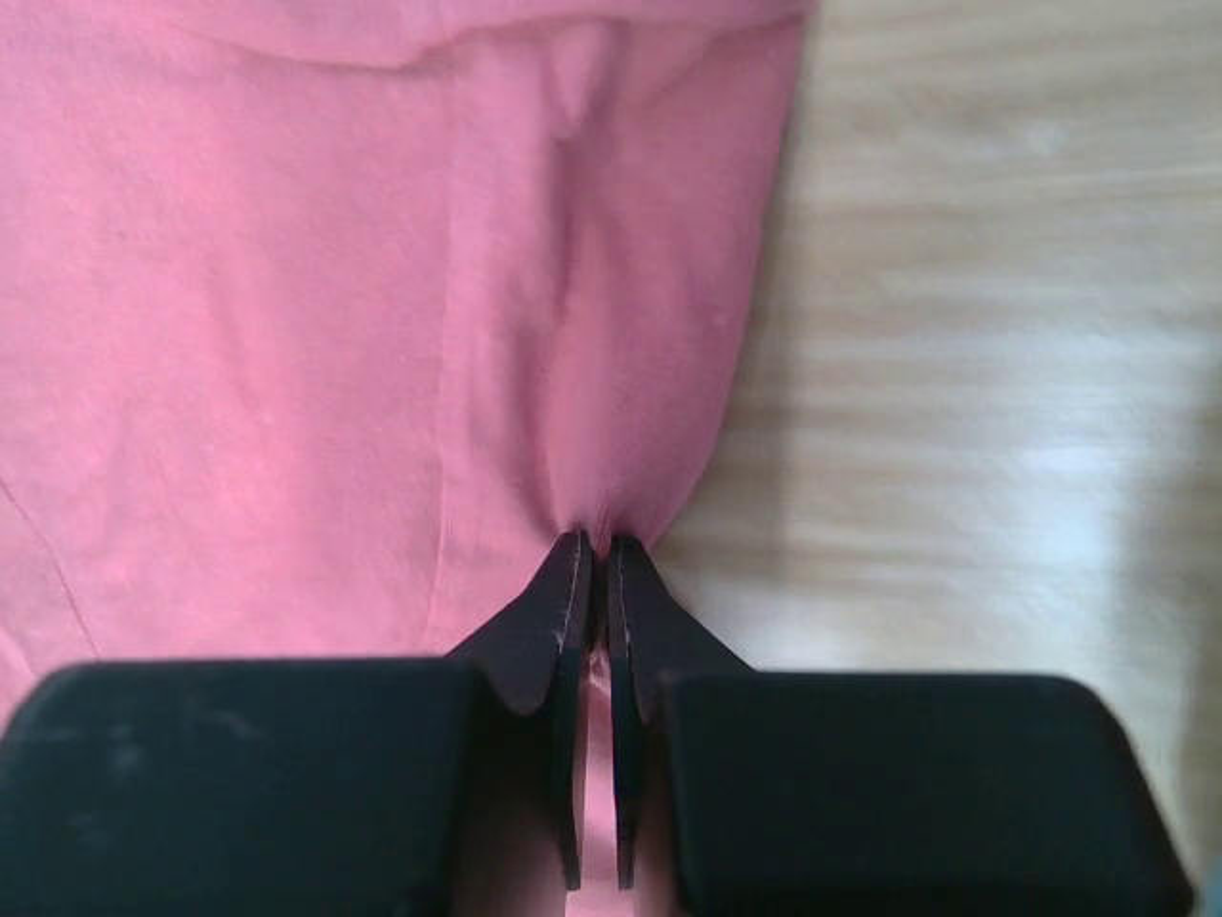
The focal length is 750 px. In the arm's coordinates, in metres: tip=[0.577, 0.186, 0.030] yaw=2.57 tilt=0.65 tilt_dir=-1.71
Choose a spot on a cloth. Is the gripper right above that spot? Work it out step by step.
Cloth: at (375, 281)
Where the gripper would land: (608, 537)
Error right in the image: about -0.048 m
Error up in the image: about 0.051 m
Image right, in the arm's axes = (cos(yaw), sin(yaw)) = (cos(2.57), sin(2.57)) = (-0.841, 0.541)
Image up, in the arm's axes = (-sin(yaw), cos(yaw)) = (-0.541, -0.841)
Move = error right * image right + error up * image up = -0.048 * (-0.841, 0.541) + 0.051 * (-0.541, -0.841) = (0.013, -0.069) m
Goal = tip + move = (0.577, 0.186) + (0.013, -0.069) = (0.590, 0.117) m
Distance to move = sqrt(0.013^2 + (-0.069)^2) = 0.070 m
Lined up (within 0.02 m)? 0.070 >= 0.02, so no
